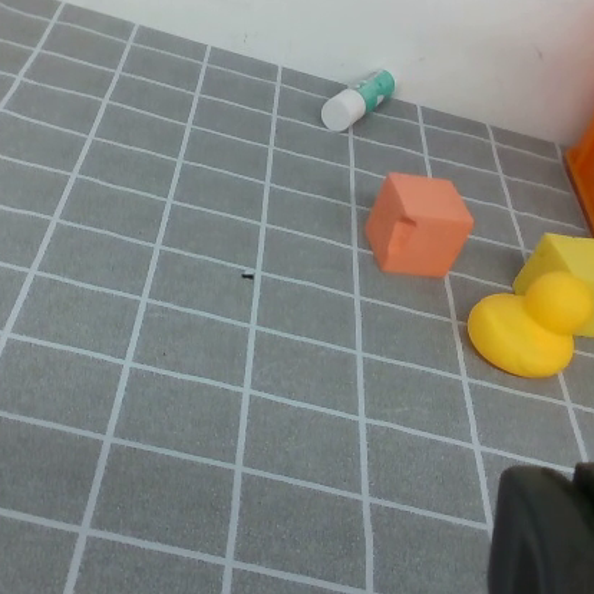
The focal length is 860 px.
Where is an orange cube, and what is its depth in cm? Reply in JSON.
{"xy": [421, 223], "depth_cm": 43.0}
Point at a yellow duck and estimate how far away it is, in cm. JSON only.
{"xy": [522, 333], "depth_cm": 40.0}
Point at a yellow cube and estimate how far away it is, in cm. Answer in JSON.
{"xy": [590, 258], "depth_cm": 41.5}
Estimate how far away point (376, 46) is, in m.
0.59
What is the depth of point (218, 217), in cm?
45.3
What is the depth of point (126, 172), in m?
0.46
